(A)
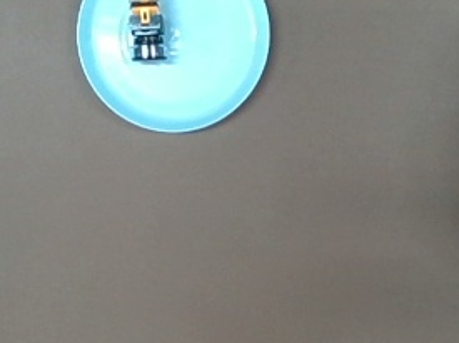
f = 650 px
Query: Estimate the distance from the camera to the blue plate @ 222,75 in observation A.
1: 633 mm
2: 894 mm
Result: 1
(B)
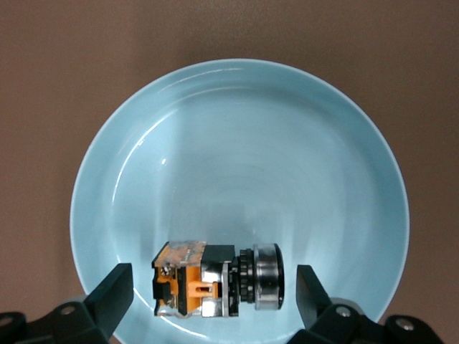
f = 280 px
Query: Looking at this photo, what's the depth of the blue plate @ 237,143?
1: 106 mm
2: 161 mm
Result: 2
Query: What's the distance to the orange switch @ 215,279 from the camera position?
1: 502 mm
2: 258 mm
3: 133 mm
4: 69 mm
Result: 3
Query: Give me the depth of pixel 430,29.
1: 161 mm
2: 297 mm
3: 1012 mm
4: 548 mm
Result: 1
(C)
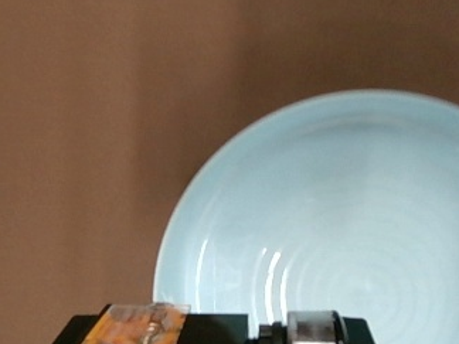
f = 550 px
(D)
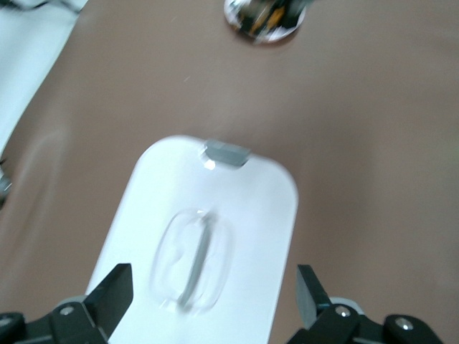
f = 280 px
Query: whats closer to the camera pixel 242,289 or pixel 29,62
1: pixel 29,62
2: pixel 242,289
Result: 2
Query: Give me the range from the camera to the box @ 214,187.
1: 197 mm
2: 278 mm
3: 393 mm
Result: 3
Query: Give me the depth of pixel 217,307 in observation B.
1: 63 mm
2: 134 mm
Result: 2
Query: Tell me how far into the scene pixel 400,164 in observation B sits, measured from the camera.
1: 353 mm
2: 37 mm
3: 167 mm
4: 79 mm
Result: 3
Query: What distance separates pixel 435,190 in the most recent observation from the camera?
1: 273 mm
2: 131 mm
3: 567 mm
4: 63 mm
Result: 3
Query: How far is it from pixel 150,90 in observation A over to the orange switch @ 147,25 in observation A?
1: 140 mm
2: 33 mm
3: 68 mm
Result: 3
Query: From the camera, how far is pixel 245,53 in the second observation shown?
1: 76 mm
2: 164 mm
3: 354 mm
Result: 2
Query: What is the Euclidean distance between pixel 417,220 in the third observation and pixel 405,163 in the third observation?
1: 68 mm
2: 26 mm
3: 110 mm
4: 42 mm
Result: 2
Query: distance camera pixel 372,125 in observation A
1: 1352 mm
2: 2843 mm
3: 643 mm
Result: 3
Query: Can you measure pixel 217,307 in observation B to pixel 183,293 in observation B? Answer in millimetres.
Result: 18 mm
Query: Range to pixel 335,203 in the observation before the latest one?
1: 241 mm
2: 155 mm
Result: 1
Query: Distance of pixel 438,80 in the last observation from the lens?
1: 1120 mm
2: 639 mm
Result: 2
